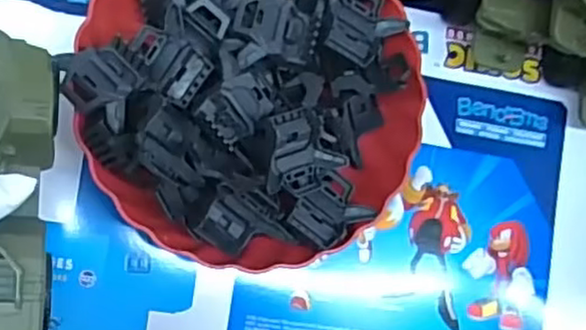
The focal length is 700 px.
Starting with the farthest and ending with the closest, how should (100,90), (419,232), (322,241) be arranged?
(419,232) > (322,241) > (100,90)

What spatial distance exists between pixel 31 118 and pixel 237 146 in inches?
6.71

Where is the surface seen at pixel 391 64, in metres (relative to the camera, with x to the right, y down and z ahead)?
(0.069, -0.072, 0.524)

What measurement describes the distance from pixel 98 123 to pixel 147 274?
0.403 feet

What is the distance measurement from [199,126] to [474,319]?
270mm

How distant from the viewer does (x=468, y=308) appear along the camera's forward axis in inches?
22.40

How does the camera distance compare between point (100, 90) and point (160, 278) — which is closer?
point (100, 90)

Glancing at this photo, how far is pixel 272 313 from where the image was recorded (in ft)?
1.712

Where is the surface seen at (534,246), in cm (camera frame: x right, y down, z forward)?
(19.0, 6.6, 59.2)

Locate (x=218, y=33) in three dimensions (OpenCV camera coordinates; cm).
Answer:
(-5.1, -8.9, 47.6)

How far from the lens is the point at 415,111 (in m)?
0.525

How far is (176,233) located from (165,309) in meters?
0.069

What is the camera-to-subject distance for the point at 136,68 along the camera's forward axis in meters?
0.462

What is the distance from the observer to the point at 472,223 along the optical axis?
575mm

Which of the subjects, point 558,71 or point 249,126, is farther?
point 558,71

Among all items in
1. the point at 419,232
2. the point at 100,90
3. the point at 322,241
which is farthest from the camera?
the point at 419,232

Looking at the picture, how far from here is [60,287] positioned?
0.478 metres

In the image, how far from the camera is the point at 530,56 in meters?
0.610

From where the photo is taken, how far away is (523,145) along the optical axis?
594 mm

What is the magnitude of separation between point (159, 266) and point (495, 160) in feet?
0.922

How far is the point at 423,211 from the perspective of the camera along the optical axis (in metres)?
0.563

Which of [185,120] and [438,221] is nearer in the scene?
[185,120]

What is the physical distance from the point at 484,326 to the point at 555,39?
0.728 feet
